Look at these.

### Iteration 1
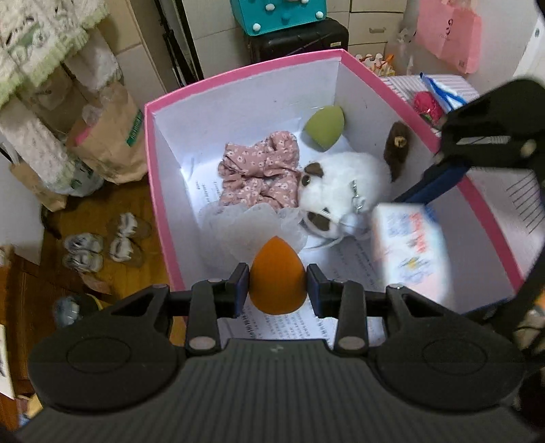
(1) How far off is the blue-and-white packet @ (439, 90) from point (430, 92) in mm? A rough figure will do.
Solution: 17mm

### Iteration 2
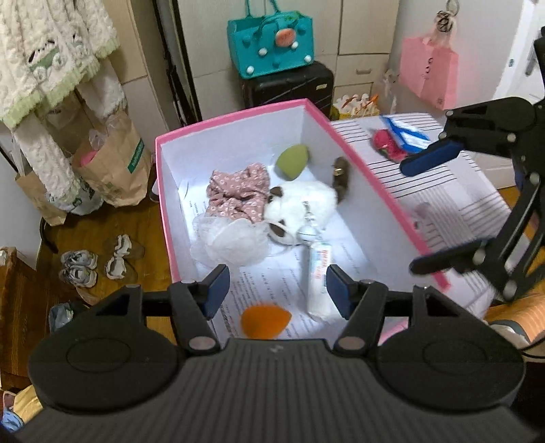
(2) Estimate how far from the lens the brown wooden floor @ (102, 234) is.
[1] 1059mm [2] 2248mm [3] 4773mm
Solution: [1]
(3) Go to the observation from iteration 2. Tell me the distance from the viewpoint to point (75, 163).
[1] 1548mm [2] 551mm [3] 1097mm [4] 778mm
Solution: [4]
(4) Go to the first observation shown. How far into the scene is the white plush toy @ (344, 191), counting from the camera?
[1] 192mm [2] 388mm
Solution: [1]
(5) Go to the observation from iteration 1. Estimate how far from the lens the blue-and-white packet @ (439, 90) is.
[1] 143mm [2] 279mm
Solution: [2]
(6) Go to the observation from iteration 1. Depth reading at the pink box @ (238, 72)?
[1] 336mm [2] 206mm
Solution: [2]
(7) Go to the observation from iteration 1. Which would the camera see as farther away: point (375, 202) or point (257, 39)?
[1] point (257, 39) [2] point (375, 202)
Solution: [1]
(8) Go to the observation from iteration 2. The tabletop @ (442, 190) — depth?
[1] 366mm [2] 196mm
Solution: [1]
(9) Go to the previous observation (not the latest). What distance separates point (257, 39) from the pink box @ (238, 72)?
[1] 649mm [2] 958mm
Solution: [1]
